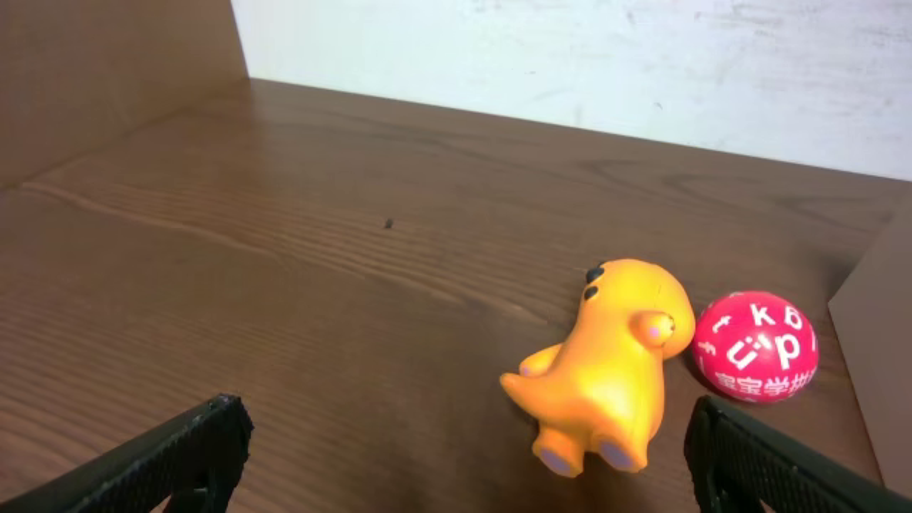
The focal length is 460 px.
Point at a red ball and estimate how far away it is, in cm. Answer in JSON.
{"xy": [755, 349], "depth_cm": 24.5}
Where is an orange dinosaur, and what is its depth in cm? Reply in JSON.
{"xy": [587, 386], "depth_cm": 21.0}
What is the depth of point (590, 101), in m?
0.565
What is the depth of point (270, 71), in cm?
68.4
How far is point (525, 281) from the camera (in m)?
0.357
